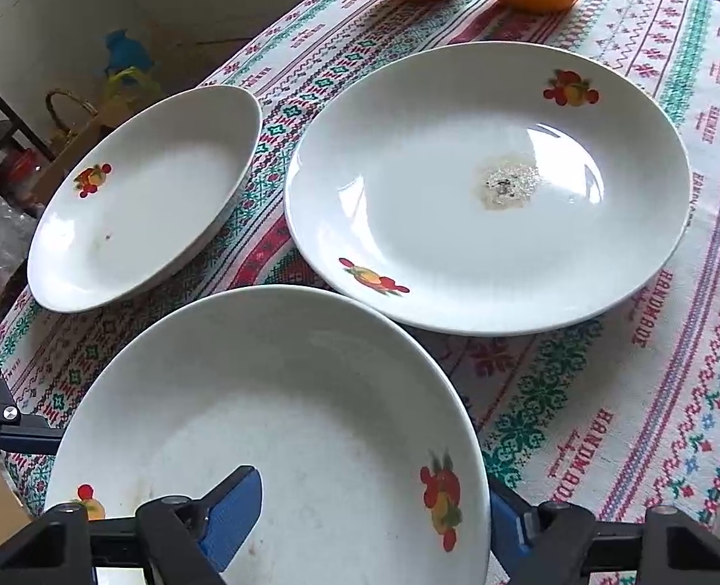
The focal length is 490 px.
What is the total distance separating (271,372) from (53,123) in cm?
176.3

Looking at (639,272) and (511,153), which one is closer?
(639,272)

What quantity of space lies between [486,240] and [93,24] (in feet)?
6.037

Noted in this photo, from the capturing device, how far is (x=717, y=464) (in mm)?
134

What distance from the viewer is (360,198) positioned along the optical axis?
237mm

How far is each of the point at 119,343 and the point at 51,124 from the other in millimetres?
1650

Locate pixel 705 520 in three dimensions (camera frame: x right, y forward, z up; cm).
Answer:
(12.1, 12.5, -7.4)

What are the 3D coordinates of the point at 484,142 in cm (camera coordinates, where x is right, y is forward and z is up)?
(6.5, 24.7, 8.1)

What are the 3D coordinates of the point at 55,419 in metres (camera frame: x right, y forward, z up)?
(-0.175, 0.236, -0.066)

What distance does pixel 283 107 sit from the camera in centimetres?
31.8

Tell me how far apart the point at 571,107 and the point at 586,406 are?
157mm

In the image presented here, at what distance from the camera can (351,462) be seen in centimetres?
15.4

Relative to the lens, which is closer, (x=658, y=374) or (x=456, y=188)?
(x=658, y=374)

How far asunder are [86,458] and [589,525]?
17.2 centimetres

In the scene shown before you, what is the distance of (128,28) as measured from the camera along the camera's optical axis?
1.508 metres

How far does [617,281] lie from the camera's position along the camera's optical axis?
0.523 feet

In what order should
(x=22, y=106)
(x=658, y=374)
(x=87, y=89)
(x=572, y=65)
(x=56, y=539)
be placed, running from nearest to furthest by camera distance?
(x=56, y=539), (x=658, y=374), (x=572, y=65), (x=22, y=106), (x=87, y=89)

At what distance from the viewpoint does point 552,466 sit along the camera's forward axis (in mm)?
154

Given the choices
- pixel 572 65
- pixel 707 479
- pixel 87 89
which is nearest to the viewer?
pixel 707 479

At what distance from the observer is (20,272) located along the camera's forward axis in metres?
0.902

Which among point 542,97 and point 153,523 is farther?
point 542,97

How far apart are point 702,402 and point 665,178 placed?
0.094m

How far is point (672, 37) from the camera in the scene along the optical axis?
0.268 meters
